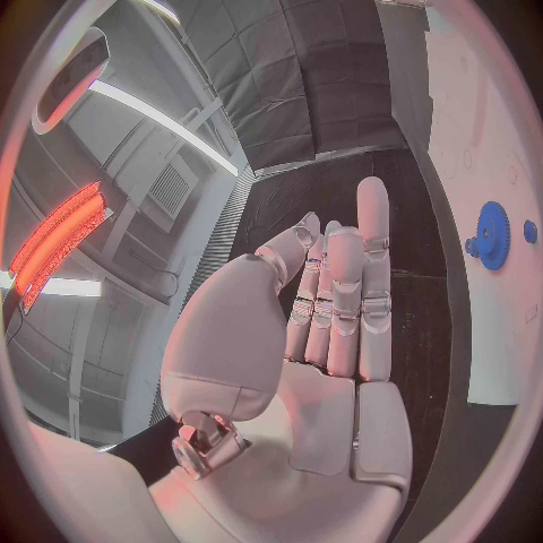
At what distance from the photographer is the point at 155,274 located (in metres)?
1.506

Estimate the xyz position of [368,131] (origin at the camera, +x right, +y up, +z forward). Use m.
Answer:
(0.714, 0.860, 0.860)

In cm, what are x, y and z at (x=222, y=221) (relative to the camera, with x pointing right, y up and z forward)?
(-53.8, 42.6, 150.5)

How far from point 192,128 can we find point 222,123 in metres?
0.538

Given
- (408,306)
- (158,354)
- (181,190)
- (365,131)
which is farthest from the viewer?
(181,190)

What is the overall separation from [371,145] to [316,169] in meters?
0.495

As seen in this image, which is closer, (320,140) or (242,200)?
(320,140)

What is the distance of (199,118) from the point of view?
183.1cm

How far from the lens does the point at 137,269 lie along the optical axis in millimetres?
1342

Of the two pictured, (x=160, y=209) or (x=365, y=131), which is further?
(x=160, y=209)

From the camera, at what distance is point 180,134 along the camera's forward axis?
1.061 m

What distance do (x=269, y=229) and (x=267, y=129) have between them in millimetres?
718

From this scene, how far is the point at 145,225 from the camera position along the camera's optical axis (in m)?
1.378

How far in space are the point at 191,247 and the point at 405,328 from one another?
6.895 feet

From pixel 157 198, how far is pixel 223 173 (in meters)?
0.988

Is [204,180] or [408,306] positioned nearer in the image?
[408,306]

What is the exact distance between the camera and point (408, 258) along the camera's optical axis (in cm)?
62.8

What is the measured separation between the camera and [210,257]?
135.7 cm

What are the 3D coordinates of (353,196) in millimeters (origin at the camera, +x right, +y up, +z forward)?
(504, 391, 865)

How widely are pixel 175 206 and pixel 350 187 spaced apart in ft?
6.225

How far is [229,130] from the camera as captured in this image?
6.994ft

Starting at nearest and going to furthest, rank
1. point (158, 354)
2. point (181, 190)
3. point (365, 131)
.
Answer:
point (365, 131) → point (158, 354) → point (181, 190)

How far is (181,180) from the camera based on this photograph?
163.4cm
